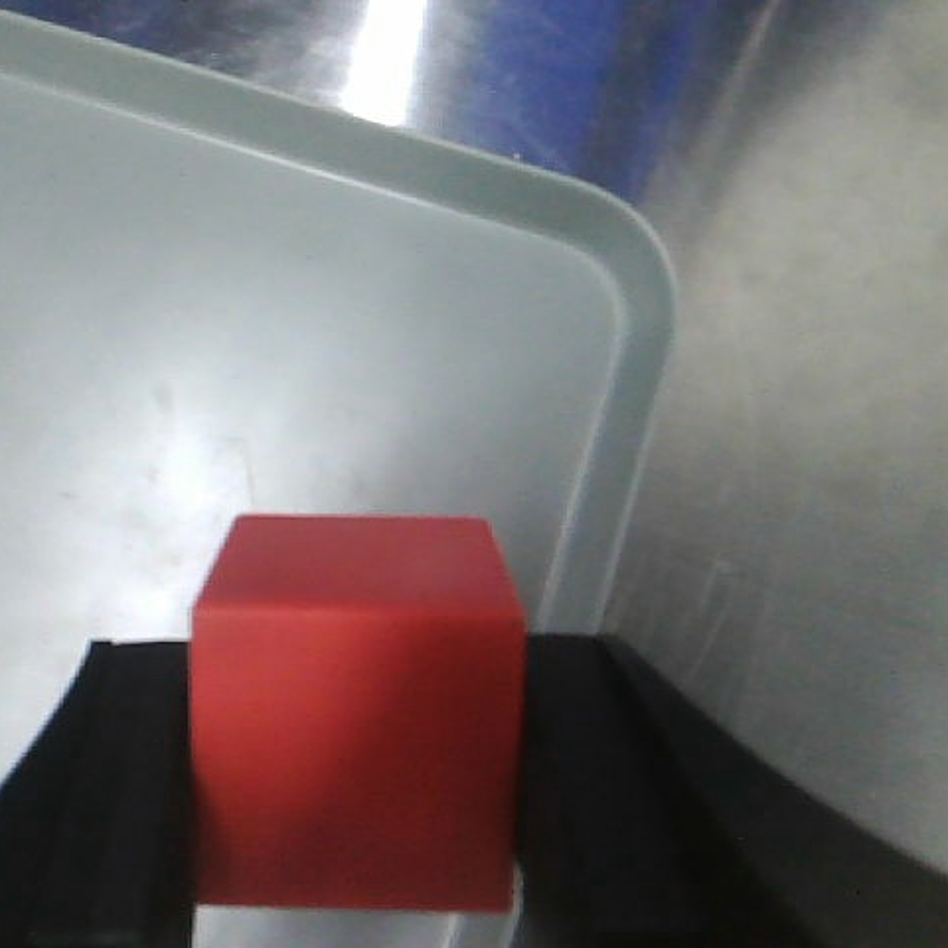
Horizontal position check: is the red block at column 360, row 640 right or left of the grey tray at column 74, row 301 in the image?
right
Moving the red block at column 360, row 640 so it sits at the grey tray at column 74, row 301: farther from the camera, or closer to the camera?
farther
Is the width of the red block at column 360, row 640 smaller than 6 centimeters? Write 1 for yes and 0 for no.
1
in the photo, does the grey tray at column 74, row 301 have to go down or up to get to the red block at column 360, row 640?
down
